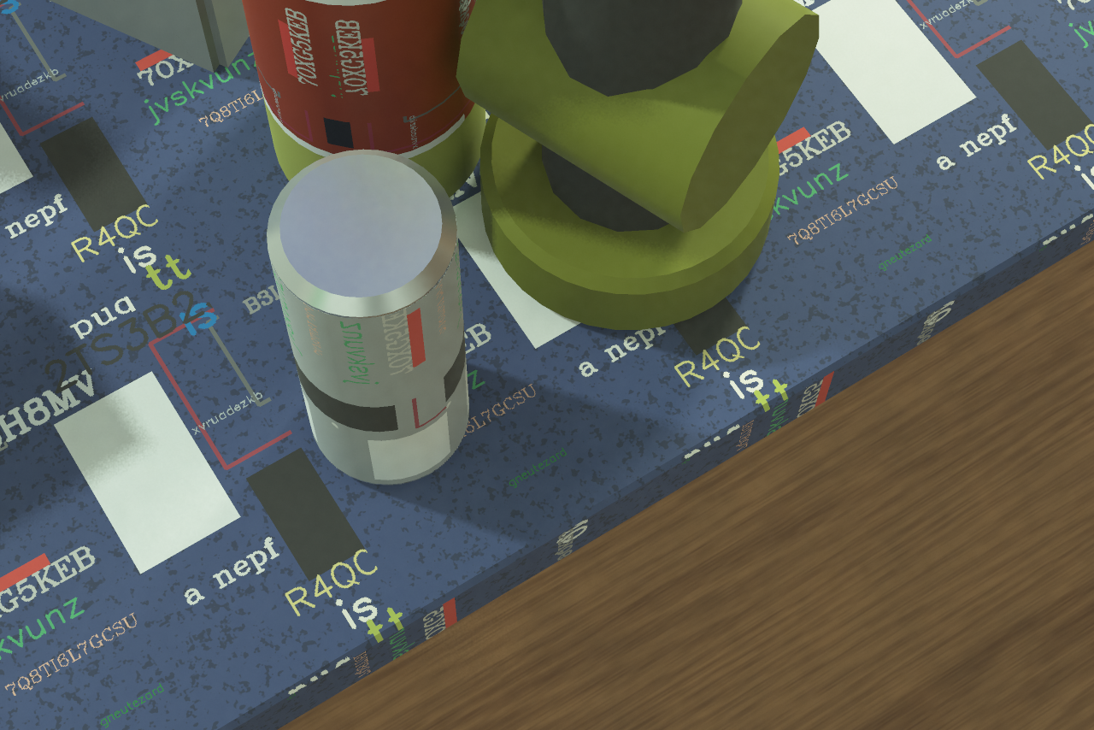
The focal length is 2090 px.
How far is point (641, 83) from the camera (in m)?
0.607
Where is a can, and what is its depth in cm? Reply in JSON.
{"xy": [373, 312], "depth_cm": 57.2}
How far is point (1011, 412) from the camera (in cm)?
173.5
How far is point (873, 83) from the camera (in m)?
0.758
